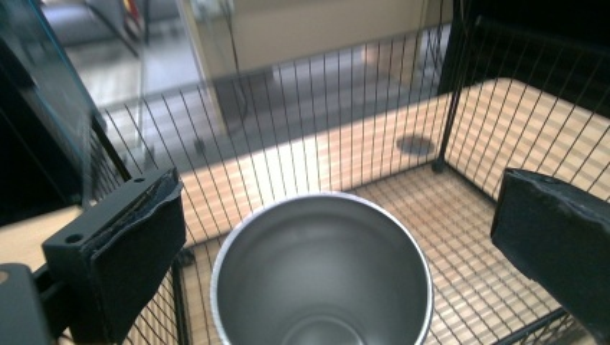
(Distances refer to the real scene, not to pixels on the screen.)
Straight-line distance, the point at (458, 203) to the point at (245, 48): 1.34 m.
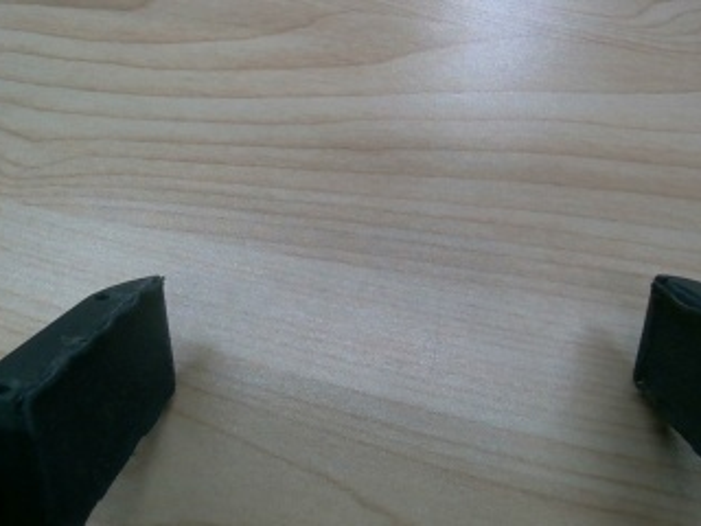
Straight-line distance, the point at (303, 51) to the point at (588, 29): 0.09 m.
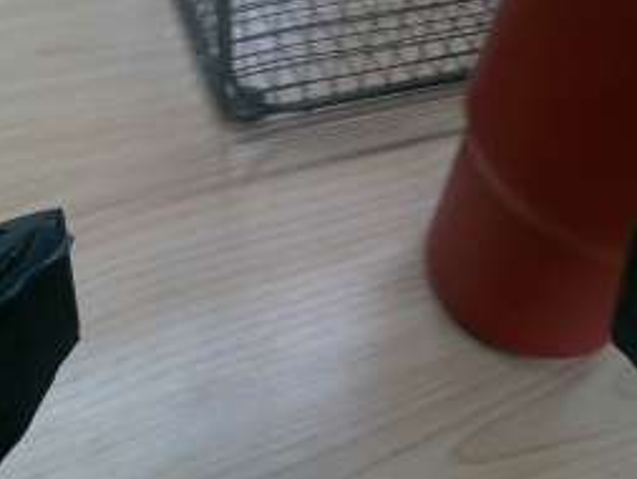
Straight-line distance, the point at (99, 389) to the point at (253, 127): 0.13 m.
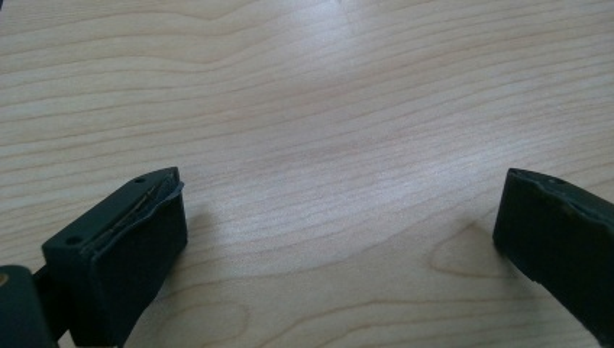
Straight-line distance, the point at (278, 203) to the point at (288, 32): 0.08 m.
